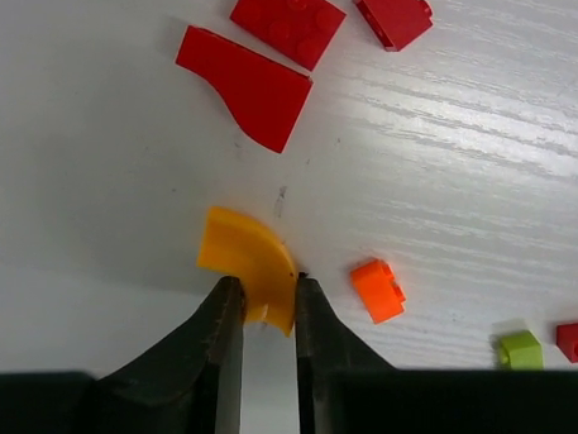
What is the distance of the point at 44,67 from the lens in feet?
0.432

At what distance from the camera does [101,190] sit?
0.467 feet

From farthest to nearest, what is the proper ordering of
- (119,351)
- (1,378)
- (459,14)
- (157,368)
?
(119,351), (459,14), (157,368), (1,378)

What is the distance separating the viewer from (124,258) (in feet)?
0.488

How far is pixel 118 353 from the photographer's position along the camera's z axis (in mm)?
159

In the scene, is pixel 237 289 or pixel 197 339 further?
pixel 237 289

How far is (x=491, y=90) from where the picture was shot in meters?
0.131

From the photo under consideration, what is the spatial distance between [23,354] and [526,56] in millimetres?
175

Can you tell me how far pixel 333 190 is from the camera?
14.1cm

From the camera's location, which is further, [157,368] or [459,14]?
[459,14]

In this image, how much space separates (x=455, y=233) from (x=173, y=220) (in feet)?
0.270

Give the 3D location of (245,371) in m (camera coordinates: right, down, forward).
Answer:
(-0.014, 0.050, 0.161)

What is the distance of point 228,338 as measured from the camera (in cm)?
9.9

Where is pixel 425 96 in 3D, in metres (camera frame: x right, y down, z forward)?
(0.036, -0.032, 0.132)

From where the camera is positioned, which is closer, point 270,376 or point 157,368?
point 157,368

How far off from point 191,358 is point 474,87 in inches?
3.91

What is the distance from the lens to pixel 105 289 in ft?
0.499

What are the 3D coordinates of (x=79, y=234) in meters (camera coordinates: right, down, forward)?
(-0.062, 0.005, 0.147)

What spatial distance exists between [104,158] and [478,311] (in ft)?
0.394

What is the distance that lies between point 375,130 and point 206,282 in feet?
0.219

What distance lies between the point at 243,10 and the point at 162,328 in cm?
9.7

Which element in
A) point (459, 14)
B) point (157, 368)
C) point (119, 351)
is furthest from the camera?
point (119, 351)

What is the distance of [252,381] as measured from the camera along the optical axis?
0.162 m
